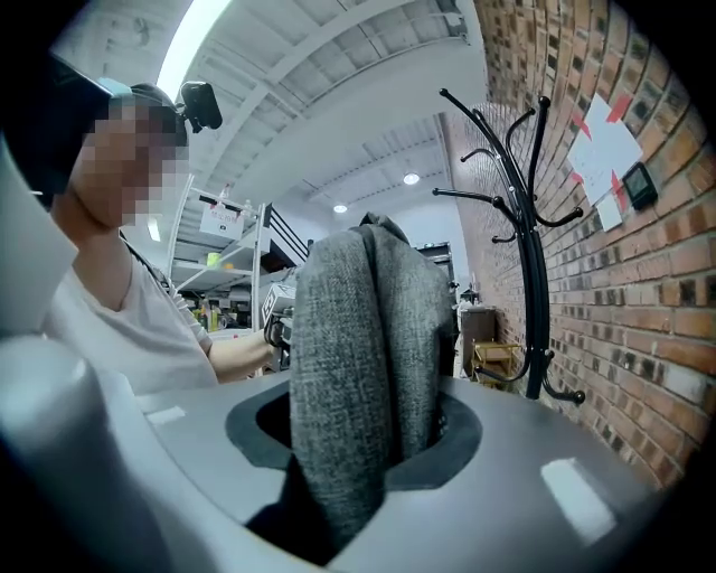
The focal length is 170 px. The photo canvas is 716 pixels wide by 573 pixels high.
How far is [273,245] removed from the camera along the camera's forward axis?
372.8cm

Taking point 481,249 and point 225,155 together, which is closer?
point 225,155

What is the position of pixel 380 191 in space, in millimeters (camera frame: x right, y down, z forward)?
(819, -3448, 5797)

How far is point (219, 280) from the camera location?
1.167 metres

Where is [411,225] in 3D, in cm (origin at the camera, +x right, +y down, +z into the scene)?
(170.6, -193.2, 522.3)

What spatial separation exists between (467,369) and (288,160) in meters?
3.024

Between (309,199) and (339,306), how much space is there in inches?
254.17

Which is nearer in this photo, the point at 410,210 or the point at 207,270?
the point at 207,270

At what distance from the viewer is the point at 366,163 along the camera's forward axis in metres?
4.507

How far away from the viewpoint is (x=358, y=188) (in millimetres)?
5431

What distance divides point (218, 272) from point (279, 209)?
404.9cm

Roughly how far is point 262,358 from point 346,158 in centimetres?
545.9

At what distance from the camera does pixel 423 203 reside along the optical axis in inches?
199.49

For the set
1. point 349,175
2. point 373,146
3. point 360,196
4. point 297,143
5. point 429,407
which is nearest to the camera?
point 429,407

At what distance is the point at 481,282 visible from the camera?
2.622 meters

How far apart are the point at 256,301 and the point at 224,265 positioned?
0.319m

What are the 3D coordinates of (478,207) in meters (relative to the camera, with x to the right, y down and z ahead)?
(1.762, -1.138, 2.066)

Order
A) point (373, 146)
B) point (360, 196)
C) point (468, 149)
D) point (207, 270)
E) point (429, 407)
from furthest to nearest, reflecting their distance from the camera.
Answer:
point (360, 196)
point (373, 146)
point (468, 149)
point (207, 270)
point (429, 407)

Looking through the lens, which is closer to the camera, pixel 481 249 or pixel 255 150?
pixel 255 150

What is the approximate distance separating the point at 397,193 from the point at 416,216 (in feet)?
3.988

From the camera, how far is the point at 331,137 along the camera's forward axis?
1.065 metres

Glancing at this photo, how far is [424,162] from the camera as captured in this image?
4288 millimetres

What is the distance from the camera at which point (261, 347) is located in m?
0.280
